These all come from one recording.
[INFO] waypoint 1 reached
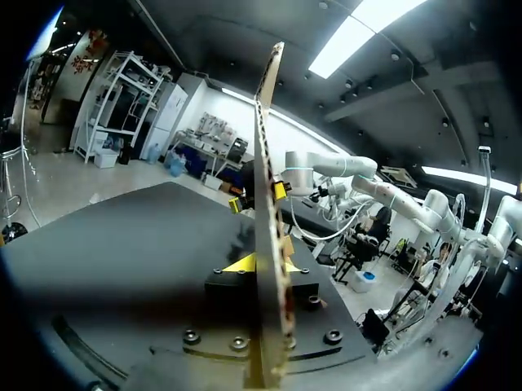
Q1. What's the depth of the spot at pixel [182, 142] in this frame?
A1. 4.13 meters

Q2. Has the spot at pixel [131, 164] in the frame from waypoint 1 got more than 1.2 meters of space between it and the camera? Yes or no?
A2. yes

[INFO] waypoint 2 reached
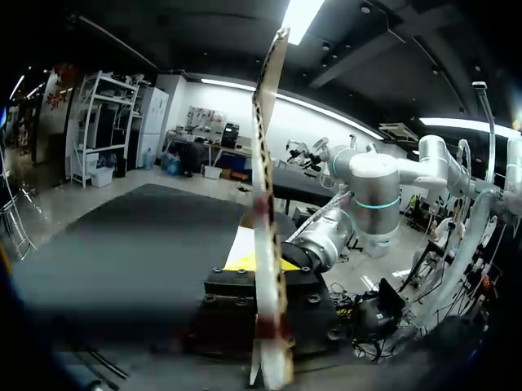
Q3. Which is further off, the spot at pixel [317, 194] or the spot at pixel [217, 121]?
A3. the spot at pixel [217, 121]

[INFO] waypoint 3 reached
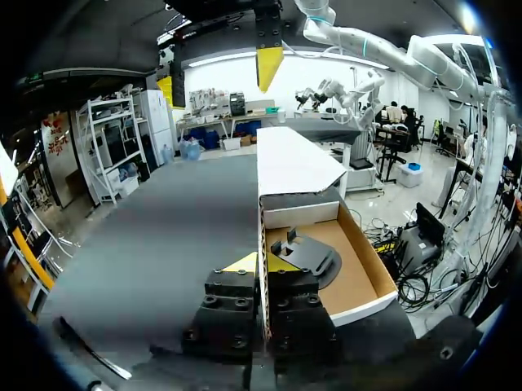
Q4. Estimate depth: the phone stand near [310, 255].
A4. 0.20 meters

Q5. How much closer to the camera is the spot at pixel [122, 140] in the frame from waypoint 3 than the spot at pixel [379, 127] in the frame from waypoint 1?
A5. 1.17 meters

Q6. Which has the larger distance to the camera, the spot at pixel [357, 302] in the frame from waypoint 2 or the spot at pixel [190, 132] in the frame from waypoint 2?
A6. the spot at pixel [190, 132] in the frame from waypoint 2

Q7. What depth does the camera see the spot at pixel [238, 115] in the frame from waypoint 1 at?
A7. 4.71 meters

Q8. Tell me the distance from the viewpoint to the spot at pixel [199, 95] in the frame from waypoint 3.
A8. 4.28 meters

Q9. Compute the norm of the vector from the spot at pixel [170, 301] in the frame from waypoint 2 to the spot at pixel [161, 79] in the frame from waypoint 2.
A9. 5.41 meters

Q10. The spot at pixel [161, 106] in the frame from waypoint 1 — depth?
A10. 3.00 meters

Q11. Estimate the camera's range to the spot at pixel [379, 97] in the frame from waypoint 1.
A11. 2.08 meters

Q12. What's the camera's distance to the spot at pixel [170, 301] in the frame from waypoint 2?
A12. 0.21 meters

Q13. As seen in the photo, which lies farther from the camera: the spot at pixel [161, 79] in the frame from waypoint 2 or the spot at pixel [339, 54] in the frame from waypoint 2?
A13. the spot at pixel [161, 79] in the frame from waypoint 2

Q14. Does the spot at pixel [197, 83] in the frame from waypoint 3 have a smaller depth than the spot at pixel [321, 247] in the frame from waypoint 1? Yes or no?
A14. no

